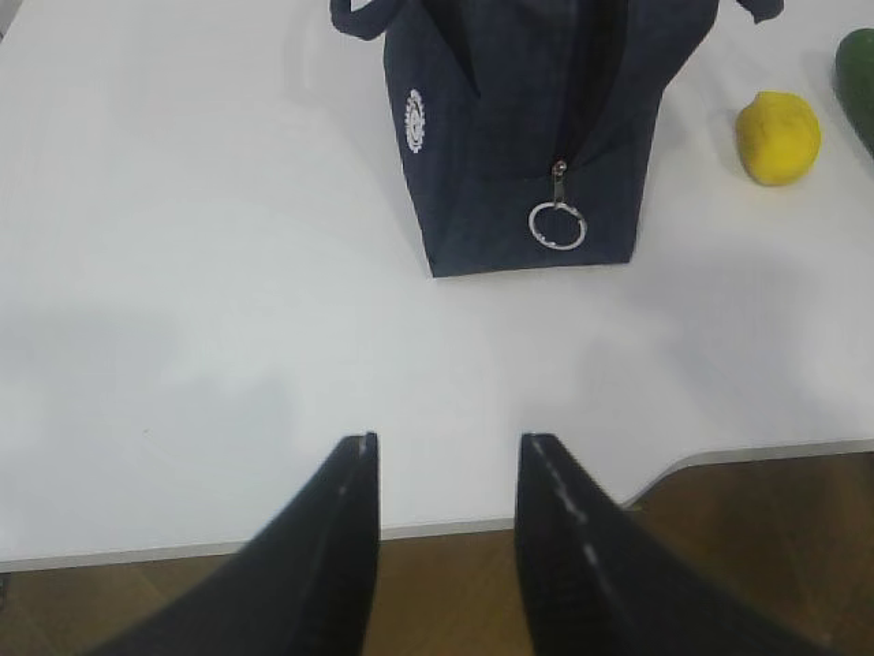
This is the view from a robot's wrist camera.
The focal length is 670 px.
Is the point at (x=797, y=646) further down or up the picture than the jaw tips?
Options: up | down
down
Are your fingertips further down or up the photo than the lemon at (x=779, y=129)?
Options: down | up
down
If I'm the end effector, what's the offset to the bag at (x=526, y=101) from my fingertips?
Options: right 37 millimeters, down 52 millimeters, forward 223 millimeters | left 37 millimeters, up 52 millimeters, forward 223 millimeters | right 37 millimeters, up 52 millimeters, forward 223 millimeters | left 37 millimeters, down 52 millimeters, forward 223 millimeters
right 37 millimeters, up 52 millimeters, forward 223 millimeters
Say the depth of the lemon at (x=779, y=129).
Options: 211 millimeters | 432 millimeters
432 millimeters
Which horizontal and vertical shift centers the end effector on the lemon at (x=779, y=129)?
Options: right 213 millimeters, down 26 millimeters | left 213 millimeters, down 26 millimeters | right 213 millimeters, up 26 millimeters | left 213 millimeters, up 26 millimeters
right 213 millimeters, up 26 millimeters
